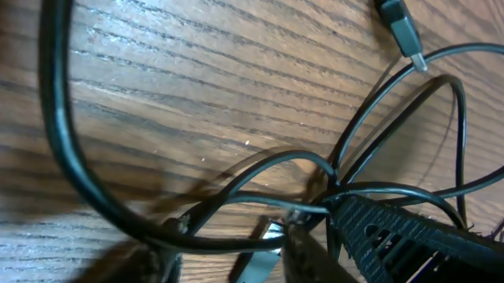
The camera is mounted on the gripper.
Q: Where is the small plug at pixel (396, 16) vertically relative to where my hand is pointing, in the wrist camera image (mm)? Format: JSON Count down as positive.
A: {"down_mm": -58}
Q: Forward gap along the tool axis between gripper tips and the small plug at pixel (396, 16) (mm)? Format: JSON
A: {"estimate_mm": 69}
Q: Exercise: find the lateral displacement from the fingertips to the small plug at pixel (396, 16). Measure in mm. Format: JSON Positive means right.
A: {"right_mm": 71}
